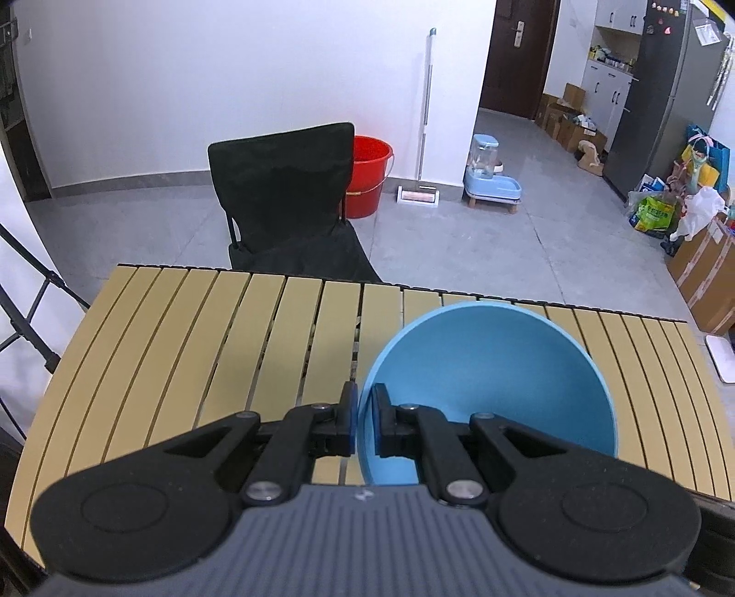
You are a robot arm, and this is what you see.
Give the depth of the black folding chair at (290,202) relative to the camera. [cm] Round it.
84 cm.

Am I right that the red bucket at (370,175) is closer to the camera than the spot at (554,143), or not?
Yes.

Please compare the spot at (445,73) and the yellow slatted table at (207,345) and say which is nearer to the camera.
The yellow slatted table at (207,345), it seems.

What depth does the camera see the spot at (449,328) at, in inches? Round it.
Somewhere near 8 in.

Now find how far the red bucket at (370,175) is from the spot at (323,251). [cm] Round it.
57 cm or so.

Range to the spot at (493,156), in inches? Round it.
58 in.

